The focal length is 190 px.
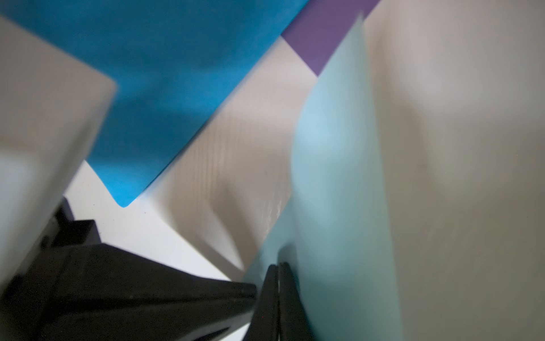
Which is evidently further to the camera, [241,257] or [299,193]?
[241,257]

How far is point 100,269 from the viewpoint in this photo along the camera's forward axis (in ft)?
0.22

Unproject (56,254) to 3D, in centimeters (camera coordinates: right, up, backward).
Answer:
(-7.6, -2.8, -6.7)

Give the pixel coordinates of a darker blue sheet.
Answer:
[176,74]

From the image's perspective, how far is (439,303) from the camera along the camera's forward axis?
64 millimetres

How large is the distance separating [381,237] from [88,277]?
0.336 feet

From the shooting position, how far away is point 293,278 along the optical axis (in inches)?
3.23

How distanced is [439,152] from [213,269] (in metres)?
0.13

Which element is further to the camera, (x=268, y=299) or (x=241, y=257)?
(x=241, y=257)

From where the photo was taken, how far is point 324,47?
0.232 ft

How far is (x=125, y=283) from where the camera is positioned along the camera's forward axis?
0.07 metres

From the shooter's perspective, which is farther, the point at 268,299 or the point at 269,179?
the point at 269,179

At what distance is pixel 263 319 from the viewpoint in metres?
0.06

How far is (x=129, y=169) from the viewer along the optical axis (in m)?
0.14

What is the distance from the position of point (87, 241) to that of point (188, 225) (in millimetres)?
51

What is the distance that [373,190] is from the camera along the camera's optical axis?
6.9 centimetres

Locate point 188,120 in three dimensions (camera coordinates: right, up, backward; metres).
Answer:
(-0.050, 0.026, -0.112)
